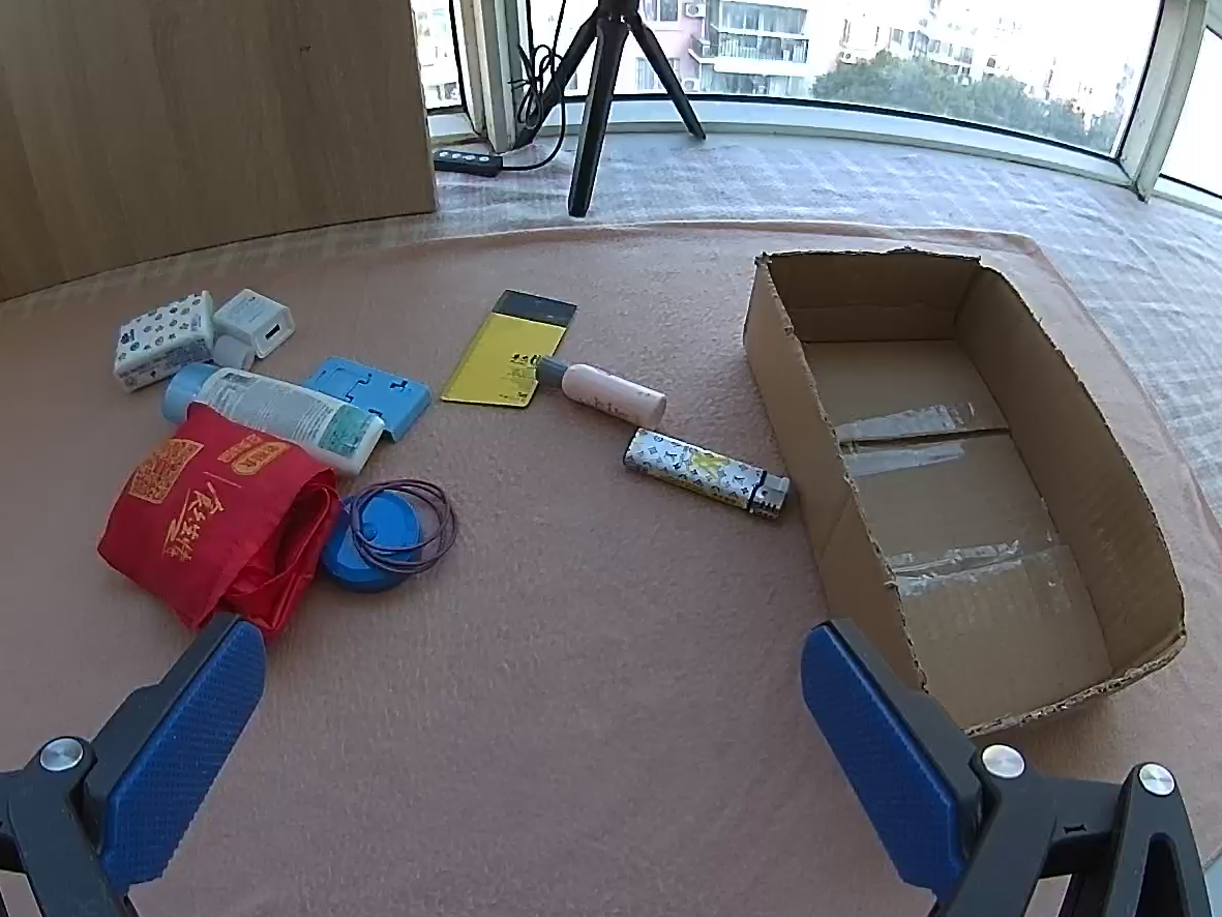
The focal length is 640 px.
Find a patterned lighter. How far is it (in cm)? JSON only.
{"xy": [743, 485], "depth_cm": 29.3}
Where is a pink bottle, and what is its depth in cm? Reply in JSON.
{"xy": [582, 383], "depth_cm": 33.5}
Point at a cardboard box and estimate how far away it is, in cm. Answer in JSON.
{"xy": [979, 519], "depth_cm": 27.3}
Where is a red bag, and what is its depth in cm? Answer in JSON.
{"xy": [226, 513], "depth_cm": 26.0}
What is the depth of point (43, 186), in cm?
43.2
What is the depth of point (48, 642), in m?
0.265
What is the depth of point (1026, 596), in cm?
24.1
